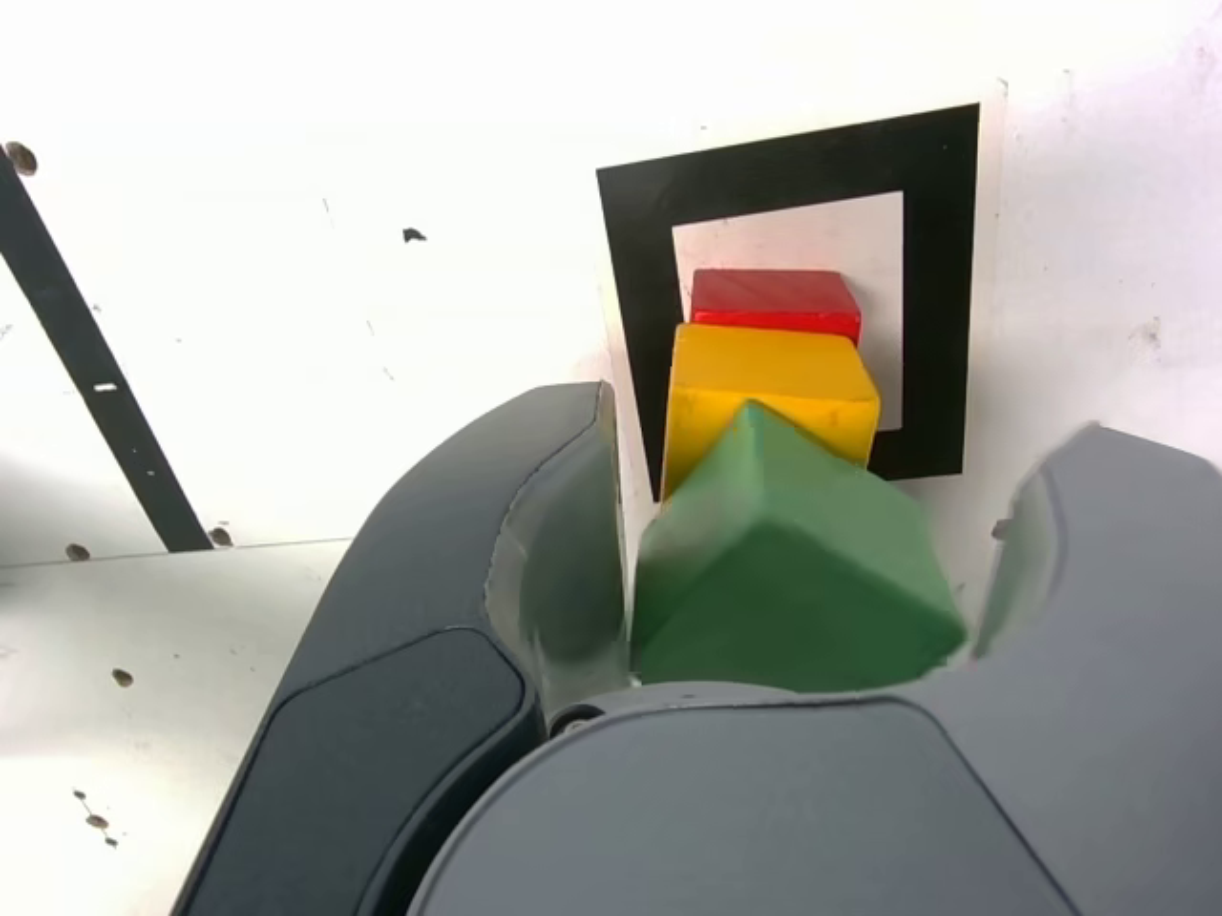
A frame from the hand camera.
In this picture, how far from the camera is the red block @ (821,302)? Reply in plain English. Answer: Roughly 18.1cm from the viewpoint.
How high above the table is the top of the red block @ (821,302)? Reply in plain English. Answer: It reaches 4.0cm.
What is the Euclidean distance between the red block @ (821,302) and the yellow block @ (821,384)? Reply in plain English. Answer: About 4.0cm.
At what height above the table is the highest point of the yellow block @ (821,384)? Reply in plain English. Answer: It reaches 7.9cm.
